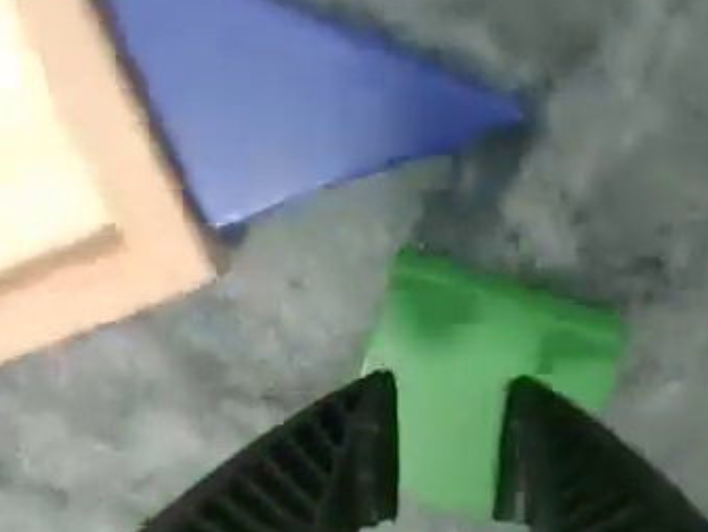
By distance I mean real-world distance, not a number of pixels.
How far is point column 488, row 472 from point column 669, row 24?
~71 mm
I'd like to know how much farther point column 669, row 24 is than point column 534, row 490 from where the camera is.
by 20 mm
What's the depth of point column 488, row 472 in this frame?
Looks like 147 mm.
Tell me how far into the scene point column 9, row 144 sits, measured from the camera.
145 mm.
Would you say point column 17, row 59 sits under 70 mm away from the camera?
No.
